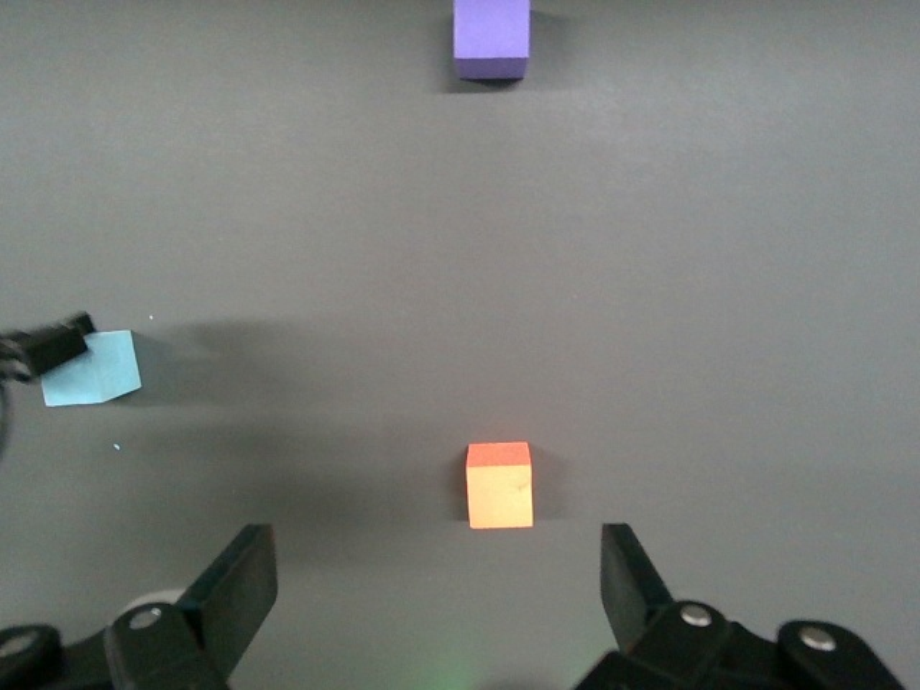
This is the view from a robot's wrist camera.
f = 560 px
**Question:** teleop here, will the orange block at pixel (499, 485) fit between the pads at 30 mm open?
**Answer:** nope

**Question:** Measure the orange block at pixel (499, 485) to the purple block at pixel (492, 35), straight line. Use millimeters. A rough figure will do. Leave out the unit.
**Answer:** 395

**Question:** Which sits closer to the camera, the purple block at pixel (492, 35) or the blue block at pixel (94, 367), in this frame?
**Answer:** purple block

